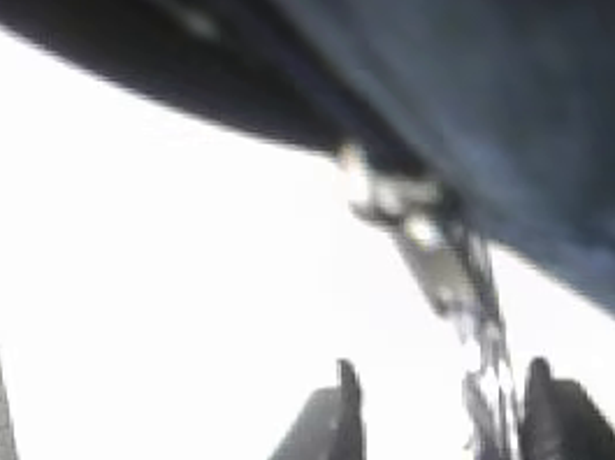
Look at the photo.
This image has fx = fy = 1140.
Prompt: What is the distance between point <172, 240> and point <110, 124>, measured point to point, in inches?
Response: Best guess: 1.3in.

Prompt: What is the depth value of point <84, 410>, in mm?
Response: Point <84, 410> sits about 208mm away.

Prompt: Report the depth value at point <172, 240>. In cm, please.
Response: 21.3cm from the camera.

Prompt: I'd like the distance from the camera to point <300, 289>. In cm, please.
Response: Estimated at 19.5cm.

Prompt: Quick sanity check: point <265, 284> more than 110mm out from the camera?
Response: yes

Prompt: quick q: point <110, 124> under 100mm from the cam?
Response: no

